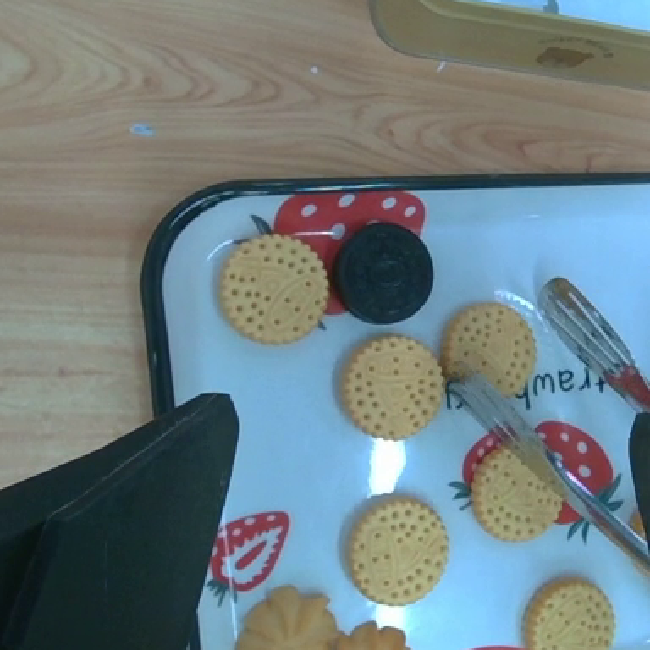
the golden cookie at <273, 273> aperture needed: 45 mm.
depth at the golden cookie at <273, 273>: 315 mm.
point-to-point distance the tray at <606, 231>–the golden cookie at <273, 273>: 179 mm.
